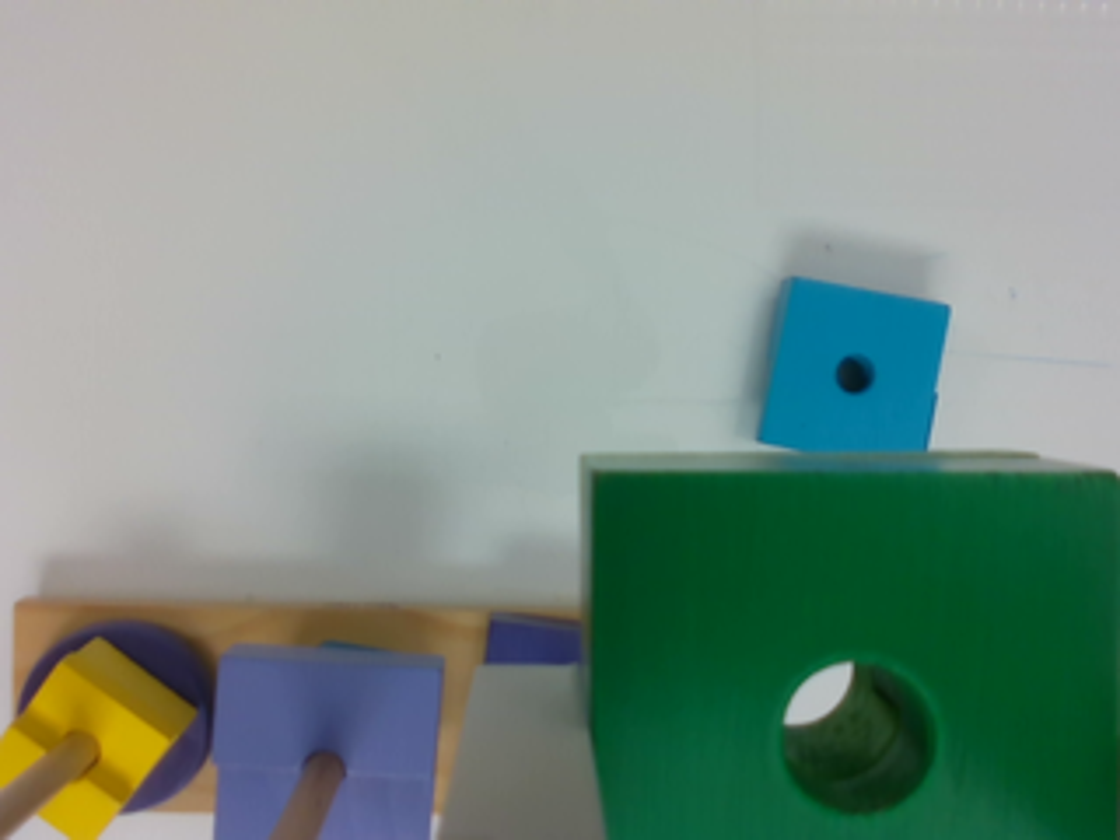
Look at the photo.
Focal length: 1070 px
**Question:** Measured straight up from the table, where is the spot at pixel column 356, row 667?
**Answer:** ~87 millimetres

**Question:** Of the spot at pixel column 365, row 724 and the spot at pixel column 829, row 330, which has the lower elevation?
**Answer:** the spot at pixel column 829, row 330

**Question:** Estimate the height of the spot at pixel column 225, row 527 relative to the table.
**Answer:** ~0 millimetres

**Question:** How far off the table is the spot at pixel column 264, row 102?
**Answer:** ~0 millimetres

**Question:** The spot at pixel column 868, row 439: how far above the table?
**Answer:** ~24 millimetres

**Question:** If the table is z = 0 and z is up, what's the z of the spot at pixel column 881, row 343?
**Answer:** ~25 millimetres

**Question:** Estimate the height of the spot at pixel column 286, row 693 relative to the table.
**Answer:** ~88 millimetres

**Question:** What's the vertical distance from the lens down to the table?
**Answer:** ~467 millimetres

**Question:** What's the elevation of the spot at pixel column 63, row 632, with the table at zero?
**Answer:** ~20 millimetres

